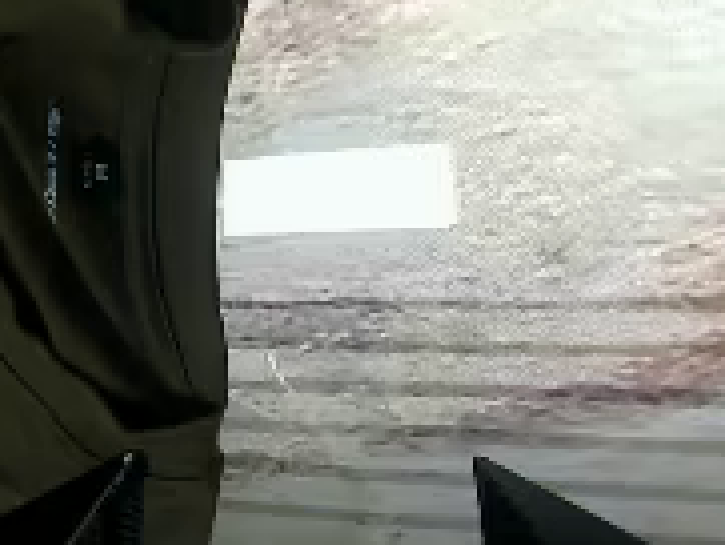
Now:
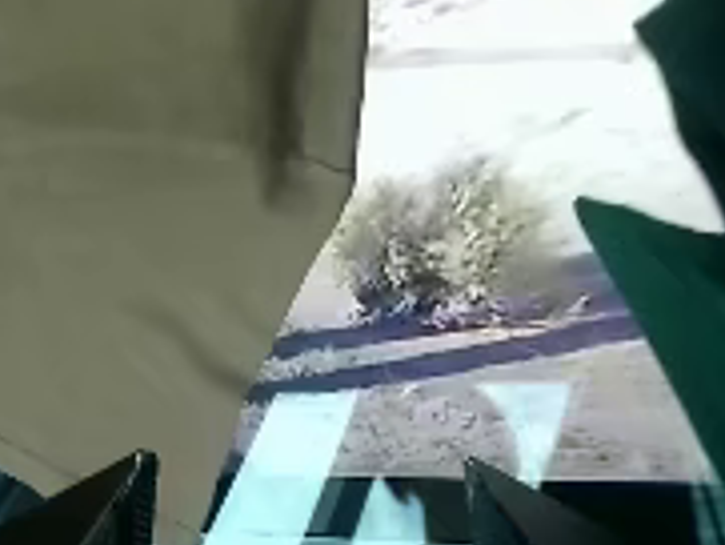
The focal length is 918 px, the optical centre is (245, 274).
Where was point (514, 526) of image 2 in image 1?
on the gripper
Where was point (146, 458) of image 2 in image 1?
on the gripper
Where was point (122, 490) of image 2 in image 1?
on the gripper
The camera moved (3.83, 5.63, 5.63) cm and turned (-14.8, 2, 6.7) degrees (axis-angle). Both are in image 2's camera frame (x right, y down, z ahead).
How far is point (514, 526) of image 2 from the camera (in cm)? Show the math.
In image 1: it moves with the camera, so can't triangulate
Estimated depth ≈ 15.8 cm
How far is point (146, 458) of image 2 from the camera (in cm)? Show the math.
In image 1: it moves with the camera, so can't triangulate
Estimated depth ≈ 19.0 cm
